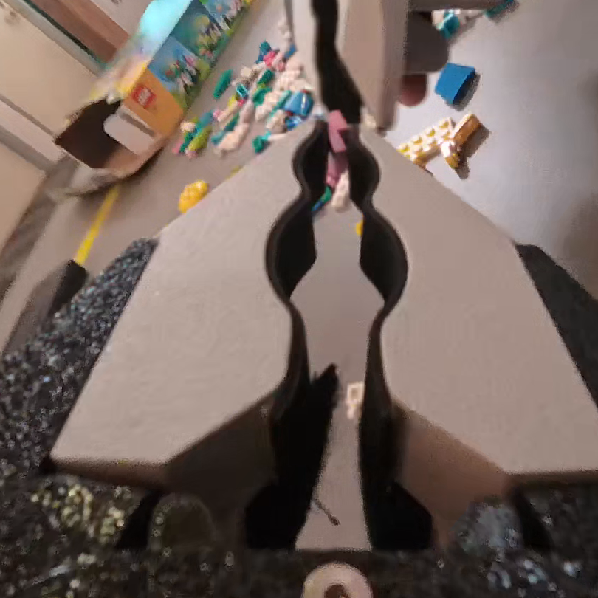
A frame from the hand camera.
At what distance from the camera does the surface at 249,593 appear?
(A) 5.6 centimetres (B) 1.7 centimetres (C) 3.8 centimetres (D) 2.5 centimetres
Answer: (A)
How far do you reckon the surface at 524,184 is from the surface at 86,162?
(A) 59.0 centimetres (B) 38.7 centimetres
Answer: (A)
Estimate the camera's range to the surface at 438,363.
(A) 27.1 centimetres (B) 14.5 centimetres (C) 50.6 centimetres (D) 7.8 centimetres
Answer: (D)
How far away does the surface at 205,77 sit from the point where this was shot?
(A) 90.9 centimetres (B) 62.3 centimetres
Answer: (B)
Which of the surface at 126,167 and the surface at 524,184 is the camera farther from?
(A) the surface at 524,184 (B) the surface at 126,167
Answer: (B)
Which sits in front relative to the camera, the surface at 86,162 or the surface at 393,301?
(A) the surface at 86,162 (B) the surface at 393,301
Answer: (B)
